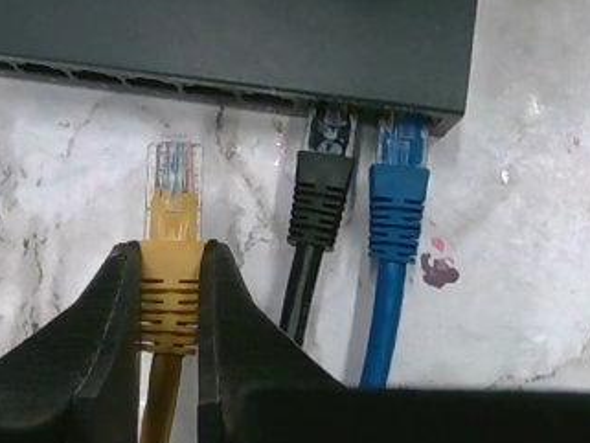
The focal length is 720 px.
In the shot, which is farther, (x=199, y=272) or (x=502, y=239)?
(x=502, y=239)

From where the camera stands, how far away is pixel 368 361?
0.555ft

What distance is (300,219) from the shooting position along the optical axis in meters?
0.168

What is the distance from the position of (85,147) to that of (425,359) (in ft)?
0.332

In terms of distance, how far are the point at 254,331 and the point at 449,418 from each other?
0.065 m

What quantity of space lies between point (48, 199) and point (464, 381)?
0.113 meters

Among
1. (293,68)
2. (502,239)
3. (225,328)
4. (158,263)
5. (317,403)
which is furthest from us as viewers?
(502,239)

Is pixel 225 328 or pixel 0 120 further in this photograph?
pixel 0 120

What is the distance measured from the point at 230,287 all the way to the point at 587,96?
117 millimetres

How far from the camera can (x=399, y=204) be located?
0.169 m

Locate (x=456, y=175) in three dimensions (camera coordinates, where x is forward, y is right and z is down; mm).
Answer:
(185, 40, -12)

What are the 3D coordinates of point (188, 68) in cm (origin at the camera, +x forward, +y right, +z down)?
(16.3, -2.5, -3.5)

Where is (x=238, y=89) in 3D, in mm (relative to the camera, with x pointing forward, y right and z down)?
(166, -13, -31)

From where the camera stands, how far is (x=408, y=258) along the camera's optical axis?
0.169 m

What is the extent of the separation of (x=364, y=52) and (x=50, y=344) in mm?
102

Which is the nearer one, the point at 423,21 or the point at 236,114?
the point at 423,21

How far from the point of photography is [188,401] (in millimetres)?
178

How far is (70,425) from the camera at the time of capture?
0.065 m

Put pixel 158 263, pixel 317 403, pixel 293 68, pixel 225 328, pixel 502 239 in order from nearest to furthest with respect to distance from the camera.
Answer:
pixel 317 403 → pixel 225 328 → pixel 158 263 → pixel 293 68 → pixel 502 239

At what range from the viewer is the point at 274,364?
0.087 m

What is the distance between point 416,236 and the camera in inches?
6.66

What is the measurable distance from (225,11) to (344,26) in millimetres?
28

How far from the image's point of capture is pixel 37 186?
7.30 inches
